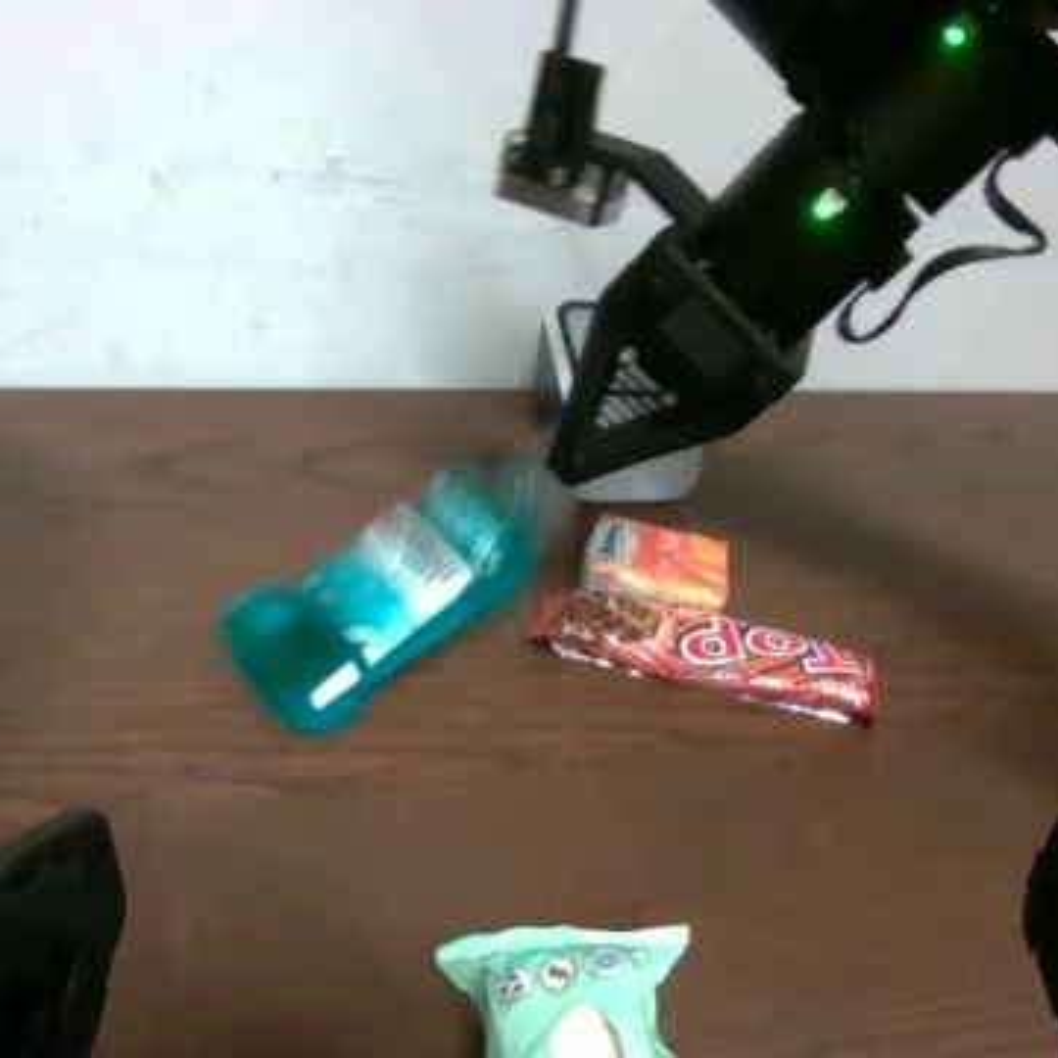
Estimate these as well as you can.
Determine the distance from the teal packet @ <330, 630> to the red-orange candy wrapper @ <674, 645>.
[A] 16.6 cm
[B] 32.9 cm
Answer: [A] 16.6 cm
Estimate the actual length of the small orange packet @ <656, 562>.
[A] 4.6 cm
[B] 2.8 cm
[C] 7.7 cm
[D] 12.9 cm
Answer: [C] 7.7 cm
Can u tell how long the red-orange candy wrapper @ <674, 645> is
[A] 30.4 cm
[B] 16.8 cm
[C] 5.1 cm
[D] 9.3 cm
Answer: [B] 16.8 cm
